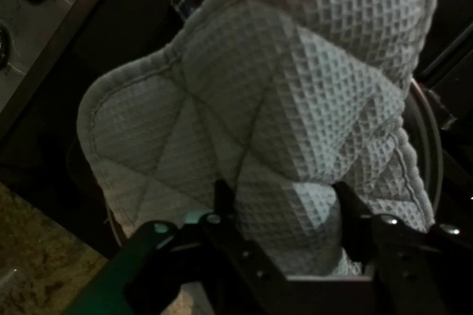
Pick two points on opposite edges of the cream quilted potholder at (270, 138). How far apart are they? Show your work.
Physical span ~ 15.9 cm
Edges: (78, 138), (408, 138)
Apparent span = 408 - 78 = 330 px
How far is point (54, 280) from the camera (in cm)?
35.6
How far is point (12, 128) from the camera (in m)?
0.300
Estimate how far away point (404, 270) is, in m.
0.091
